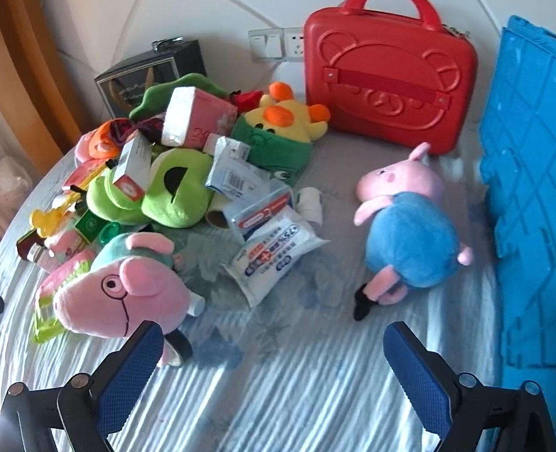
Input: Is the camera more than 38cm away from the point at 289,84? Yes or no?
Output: yes
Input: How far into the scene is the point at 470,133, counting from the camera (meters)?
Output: About 0.477m.
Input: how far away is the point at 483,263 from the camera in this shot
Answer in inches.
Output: That's 11.2in.
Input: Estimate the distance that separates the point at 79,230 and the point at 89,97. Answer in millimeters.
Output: Estimated: 652mm.
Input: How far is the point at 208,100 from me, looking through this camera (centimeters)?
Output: It's about 34.8cm away.
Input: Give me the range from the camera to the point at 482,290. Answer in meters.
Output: About 0.263m from the camera.
